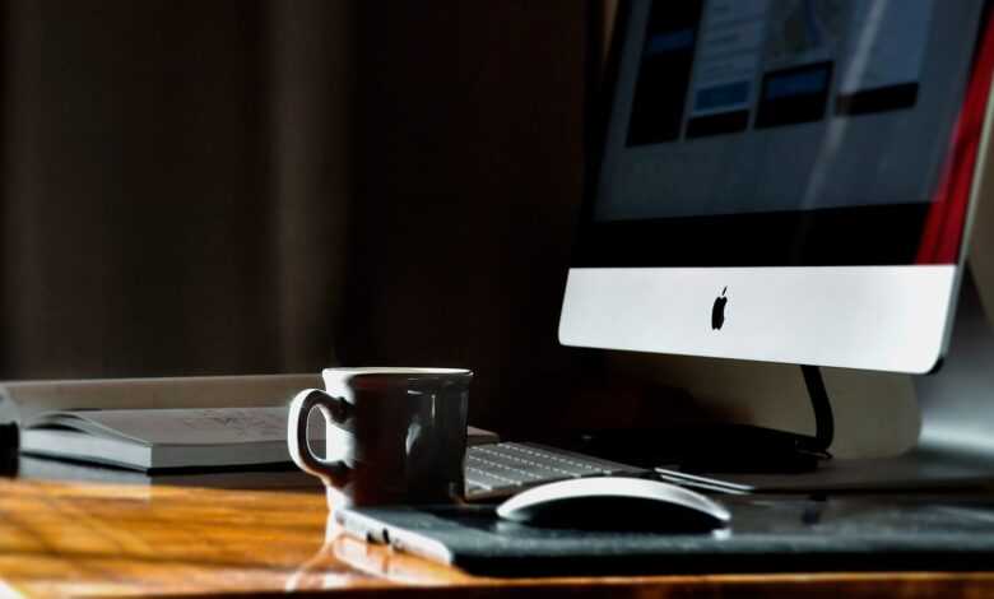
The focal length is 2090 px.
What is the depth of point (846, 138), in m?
1.406
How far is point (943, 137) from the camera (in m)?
1.316
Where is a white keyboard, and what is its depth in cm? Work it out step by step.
Pixel: (530, 468)
Opposite edges: (467, 470), (649, 470)
Apparent size = 649 - 467 = 182 px
Physical size ~ 11.9 cm
Depth = focal length * physical size / apparent size = 2090 * 11.9 / 182 = 136.7 cm
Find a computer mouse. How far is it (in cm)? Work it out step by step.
Pixel: (614, 505)
Opposite edges: (500, 505), (727, 510)
Apparent size = sqrt((727 - 500)**2 + (510 - 505)**2) = 227 px
Physical size ~ 12.0 cm
Depth = focal length * physical size / apparent size = 2090 * 12.0 / 227 = 110.5 cm
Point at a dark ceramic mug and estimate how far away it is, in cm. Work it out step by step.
Pixel: (386, 435)
Opposite edges: (287, 437), (465, 433)
Apparent size = sqrt((465 - 287)**2 + (437 - 433)**2) = 178 px
Physical size ~ 10.6 cm
Depth = focal length * physical size / apparent size = 2090 * 10.6 / 178 = 124.5 cm
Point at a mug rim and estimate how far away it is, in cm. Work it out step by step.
Pixel: (394, 371)
Opposite edges: (323, 370), (472, 371)
Apparent size = sqrt((472 - 323)**2 + (371 - 370)**2) = 149 px
Physical size ~ 9.1 cm
Depth = focal length * physical size / apparent size = 2090 * 9.1 / 149 = 127.6 cm
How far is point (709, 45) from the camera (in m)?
1.598
